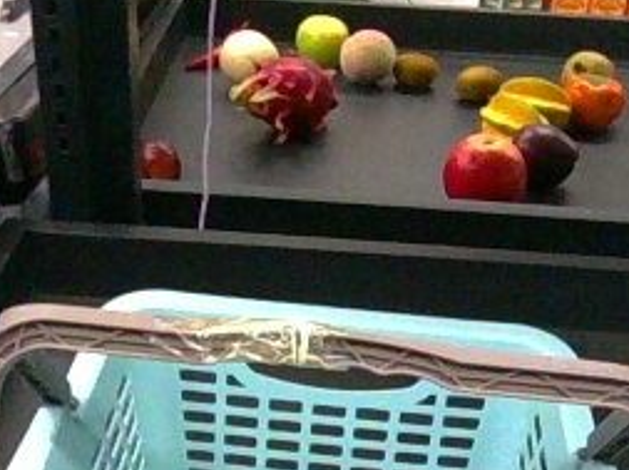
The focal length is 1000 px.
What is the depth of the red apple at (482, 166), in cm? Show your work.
True size ≈ 9.3 cm
Edges: (446, 166), (525, 166)
Size in the image = 525 − 446 = 79 px
Distance = focal length × true size ÷ size in the image = 1000 × 9.3 ÷ 79 = 117.7 cm
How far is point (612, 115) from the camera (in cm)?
140.9
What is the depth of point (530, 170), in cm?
122.7
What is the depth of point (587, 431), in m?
0.539
